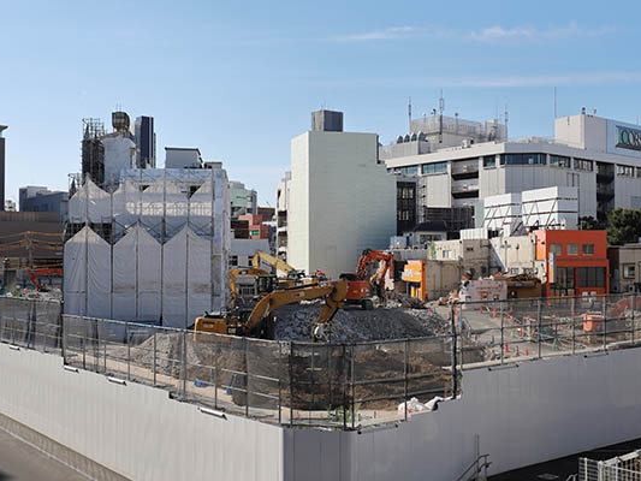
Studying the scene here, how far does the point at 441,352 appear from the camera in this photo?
16.9 metres

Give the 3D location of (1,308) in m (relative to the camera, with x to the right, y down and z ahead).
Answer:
(-13.14, 2.80, 27.49)

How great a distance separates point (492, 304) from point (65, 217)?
3200 cm

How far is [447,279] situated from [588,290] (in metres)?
11.5

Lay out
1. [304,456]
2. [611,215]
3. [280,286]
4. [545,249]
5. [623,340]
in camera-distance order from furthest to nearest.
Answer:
[611,215]
[545,249]
[280,286]
[623,340]
[304,456]

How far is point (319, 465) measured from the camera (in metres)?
13.8

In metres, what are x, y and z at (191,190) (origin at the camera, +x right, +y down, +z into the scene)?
(-8.61, -3.34, 44.59)

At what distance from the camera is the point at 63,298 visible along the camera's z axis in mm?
40261

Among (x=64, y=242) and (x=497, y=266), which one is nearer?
(x=64, y=242)

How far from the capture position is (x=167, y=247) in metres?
40.5

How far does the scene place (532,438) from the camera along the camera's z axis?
62.8 ft

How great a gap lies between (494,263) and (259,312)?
1293 inches

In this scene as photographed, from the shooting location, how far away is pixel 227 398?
15654 mm

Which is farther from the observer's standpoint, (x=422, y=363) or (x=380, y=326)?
(x=380, y=326)

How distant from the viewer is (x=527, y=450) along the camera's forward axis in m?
19.0

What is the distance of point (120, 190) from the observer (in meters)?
41.1

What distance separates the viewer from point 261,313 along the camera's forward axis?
31.7m

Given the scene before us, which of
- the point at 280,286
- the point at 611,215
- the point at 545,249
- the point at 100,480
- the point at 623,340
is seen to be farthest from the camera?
the point at 611,215

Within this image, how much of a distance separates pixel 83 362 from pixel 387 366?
1091 cm

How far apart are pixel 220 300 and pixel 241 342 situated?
2632cm

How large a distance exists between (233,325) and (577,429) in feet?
51.3

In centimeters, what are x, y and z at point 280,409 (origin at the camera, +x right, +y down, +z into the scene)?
(-85, 362, 1428)

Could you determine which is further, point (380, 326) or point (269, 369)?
point (380, 326)
